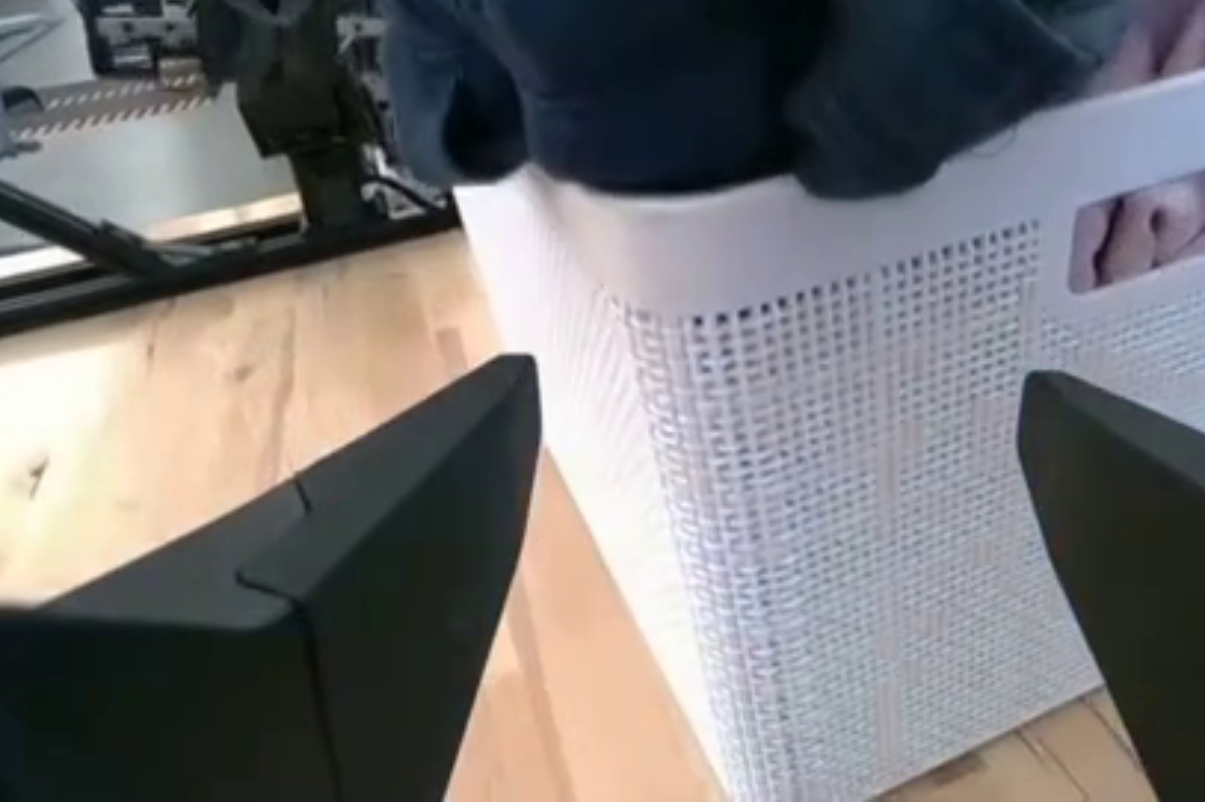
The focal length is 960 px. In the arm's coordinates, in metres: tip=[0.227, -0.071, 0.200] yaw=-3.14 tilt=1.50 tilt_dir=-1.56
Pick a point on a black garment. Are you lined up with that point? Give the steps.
Black garment: at (809, 4)
Where the gripper would land if it went straight down: below the picture
Gap right in the picture ≈ 0.014 m
Gap up in the picture ≈ 0.079 m
Picture right, in the arm's axes = (cos(yaw), sin(yaw)) = (cos(-3.14), sin(-3.14)) = (-1.000, -0.002)
Picture up, in the arm's axes = (-sin(yaw), cos(yaw)) = (0.002, -1.000)
Move = gap right · picture right + gap up · picture up = 0.014 · (-1.000, -0.002) + 0.079 · (0.002, -1.000) = (-0.014, -0.079) m
Goal = tip + move = (0.227, -0.071) + (-0.014, -0.079) = (0.213, -0.150) m
Distance to move = √((-0.014)² + (-0.079)²) = 0.080 m
Lined up (within 0.02 m)? 0.080 ≥ 0.02, so no
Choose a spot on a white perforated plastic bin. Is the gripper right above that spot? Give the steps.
White perforated plastic bin: at (789, 341)
Where the gripper would land if it went straight down: below the picture
Gap right in the picture ≈ 0.007 m
Gap up in the picture ≈ 0.086 m
Picture right, in the arm's axes = (cos(yaw), sin(yaw)) = (cos(-3.14), sin(-3.14)) = (-1.000, -0.002)
Picture up, in the arm's axes = (-sin(yaw), cos(yaw)) = (0.002, -1.000)
Move = gap right · picture right + gap up · picture up = 0.007 · (-1.000, -0.002) + 0.086 · (0.002, -1.000) = (-0.007, -0.086) m
Goal = tip + move = (0.227, -0.071) + (-0.007, -0.086) = (0.220, -0.157) m
Distance to move = √((-0.007)² + (-0.086)²) = 0.086 m
Lined up (within 0.02 m)? 0.086 ≥ 0.02, so no
